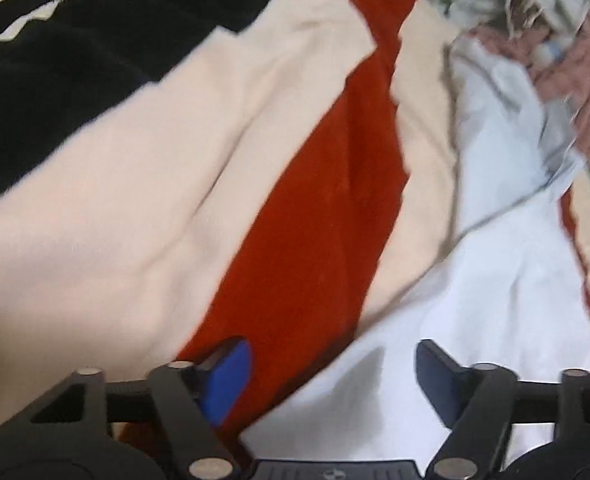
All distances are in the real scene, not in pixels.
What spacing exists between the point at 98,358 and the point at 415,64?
457mm

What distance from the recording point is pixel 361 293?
233mm

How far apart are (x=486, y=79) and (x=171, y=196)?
0.465 m

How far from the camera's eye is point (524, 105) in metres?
0.478

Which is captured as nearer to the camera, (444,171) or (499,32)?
(444,171)

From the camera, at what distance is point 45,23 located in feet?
0.600

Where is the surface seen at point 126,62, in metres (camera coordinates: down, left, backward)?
(-0.096, 0.094, -0.201)

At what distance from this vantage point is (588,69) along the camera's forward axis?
945 mm

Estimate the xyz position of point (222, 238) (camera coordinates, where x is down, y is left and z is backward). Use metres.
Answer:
(-0.001, 0.033, -0.192)

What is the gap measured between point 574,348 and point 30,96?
1.441 ft

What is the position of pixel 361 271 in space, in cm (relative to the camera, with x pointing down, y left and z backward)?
(1.8, -3.8, -23.8)

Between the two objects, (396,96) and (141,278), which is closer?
(141,278)

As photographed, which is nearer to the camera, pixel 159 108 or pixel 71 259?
pixel 71 259

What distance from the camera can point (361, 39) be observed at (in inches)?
13.44

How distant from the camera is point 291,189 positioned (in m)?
0.225

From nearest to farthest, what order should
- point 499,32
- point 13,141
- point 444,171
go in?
point 13,141
point 444,171
point 499,32

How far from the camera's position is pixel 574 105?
39.33 inches

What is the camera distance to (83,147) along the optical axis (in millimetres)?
168

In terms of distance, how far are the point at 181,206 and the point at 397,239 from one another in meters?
0.146

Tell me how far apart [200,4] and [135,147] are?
0.459 ft

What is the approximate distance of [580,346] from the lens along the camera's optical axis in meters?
0.315

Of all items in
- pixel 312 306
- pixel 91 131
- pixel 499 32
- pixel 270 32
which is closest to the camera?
pixel 91 131

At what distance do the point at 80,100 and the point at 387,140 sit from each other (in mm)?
218
